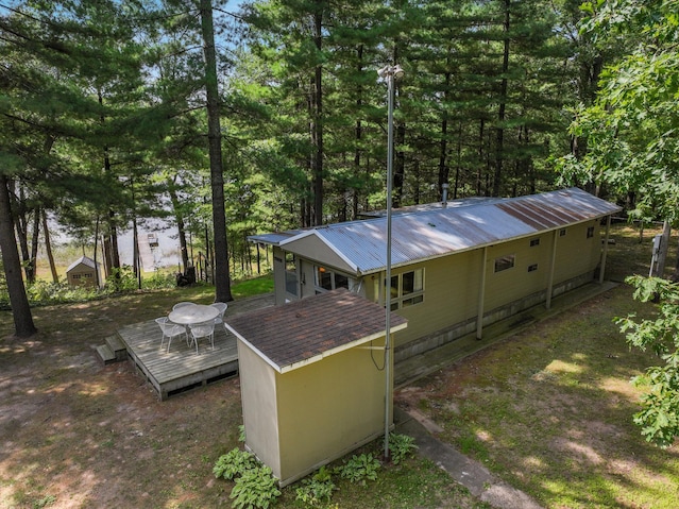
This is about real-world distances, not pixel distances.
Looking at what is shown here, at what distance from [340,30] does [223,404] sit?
1037 centimetres

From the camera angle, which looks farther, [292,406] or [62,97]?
[62,97]

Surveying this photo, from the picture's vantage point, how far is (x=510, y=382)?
25.4 feet

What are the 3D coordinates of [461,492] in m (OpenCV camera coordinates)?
(1.54, 3.00, 5.11)

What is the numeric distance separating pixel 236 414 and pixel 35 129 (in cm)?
795

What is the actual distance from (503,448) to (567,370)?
316 centimetres

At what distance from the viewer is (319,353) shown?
5.01 meters

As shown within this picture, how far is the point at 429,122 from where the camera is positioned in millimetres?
17417

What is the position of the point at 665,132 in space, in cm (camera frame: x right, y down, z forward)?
(387, -145, 480)

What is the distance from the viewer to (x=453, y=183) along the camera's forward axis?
23.8 meters

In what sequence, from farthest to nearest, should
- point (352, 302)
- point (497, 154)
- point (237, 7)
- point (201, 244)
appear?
point (201, 244) → point (497, 154) → point (237, 7) → point (352, 302)

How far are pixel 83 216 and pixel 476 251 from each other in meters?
10.8

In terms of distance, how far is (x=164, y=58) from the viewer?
9639 millimetres

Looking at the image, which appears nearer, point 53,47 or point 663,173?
point 663,173

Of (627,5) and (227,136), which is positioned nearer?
(627,5)

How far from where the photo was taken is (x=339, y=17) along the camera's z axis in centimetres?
1266

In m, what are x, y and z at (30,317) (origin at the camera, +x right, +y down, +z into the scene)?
(-7.59, 1.54, 9.96)

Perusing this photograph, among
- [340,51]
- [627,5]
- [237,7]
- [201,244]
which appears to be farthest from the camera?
[201,244]

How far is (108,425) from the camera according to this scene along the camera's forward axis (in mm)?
6611

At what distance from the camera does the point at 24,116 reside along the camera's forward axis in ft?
30.7

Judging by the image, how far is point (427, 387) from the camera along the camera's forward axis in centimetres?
759

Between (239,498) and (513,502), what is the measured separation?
337 cm

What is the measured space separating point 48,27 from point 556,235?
42.2 ft
